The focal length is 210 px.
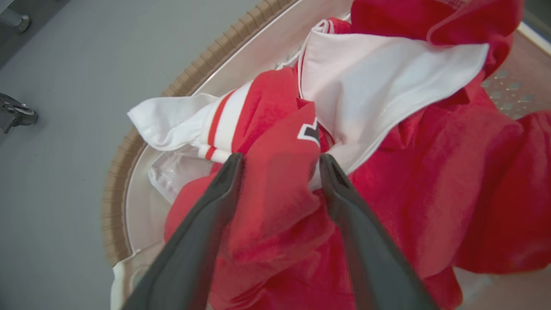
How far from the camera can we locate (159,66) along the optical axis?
0.310 metres

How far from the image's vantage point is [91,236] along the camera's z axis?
298 millimetres

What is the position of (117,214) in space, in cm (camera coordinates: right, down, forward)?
(-10.4, 3.3, 13.2)

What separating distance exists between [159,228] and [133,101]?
250 millimetres

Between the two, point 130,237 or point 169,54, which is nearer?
point 130,237

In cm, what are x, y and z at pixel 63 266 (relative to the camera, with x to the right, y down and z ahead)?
(-33.1, 16.1, 29.8)

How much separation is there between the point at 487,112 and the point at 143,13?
17.82 inches

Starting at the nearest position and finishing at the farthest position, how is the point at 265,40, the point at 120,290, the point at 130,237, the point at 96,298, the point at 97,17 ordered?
the point at 120,290
the point at 130,237
the point at 265,40
the point at 96,298
the point at 97,17

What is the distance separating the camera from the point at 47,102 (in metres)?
0.328

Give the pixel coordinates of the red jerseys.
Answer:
(276, 206)

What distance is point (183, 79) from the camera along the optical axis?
0.472 ft

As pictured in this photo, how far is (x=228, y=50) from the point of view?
0.500ft

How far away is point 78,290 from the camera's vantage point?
0.292m

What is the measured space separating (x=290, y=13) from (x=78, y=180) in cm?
38.0

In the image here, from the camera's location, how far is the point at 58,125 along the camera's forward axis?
32.2 cm

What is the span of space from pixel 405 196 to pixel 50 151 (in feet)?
1.611

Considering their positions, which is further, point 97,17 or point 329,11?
point 97,17

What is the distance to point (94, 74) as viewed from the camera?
32.3cm
